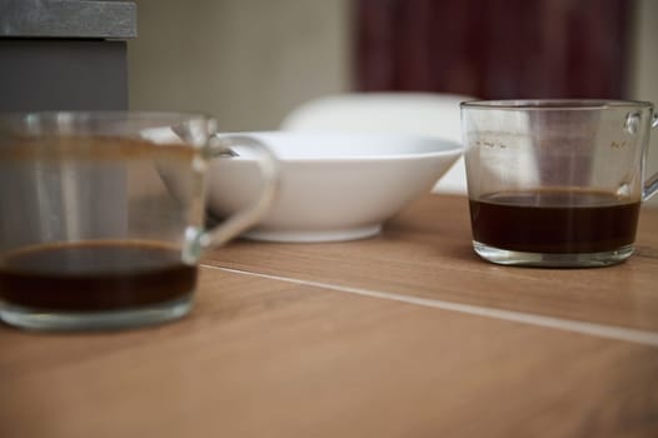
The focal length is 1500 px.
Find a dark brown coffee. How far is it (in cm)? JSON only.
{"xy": [554, 220], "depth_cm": 71.4}
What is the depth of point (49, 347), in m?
0.591
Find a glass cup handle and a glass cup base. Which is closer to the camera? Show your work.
Glass cup handle: pixel (257, 205), depth: about 61.2 cm
Glass cup base: pixel (552, 258), depth: about 72.1 cm
Compare the depths: 61.2 < 72.1
Answer: glass cup handle
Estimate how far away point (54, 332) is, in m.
0.608
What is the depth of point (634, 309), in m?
0.647
